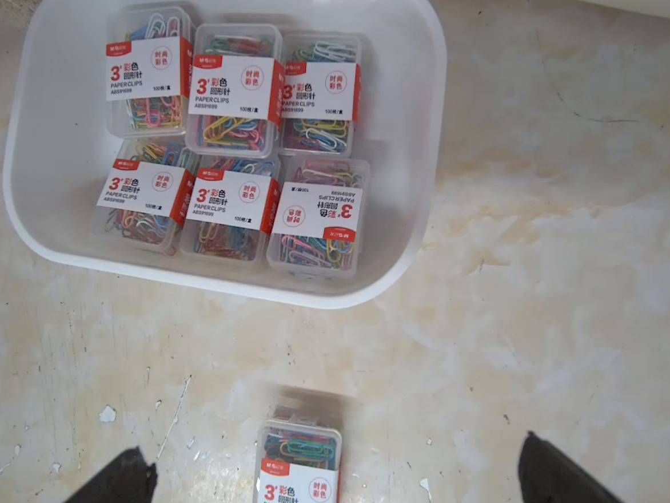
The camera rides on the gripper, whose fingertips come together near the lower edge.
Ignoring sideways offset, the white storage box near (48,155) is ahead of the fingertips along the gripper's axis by 7.2 in.
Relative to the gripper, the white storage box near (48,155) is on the left.
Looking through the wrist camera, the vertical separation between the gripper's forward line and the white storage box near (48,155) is 1.1 in up.
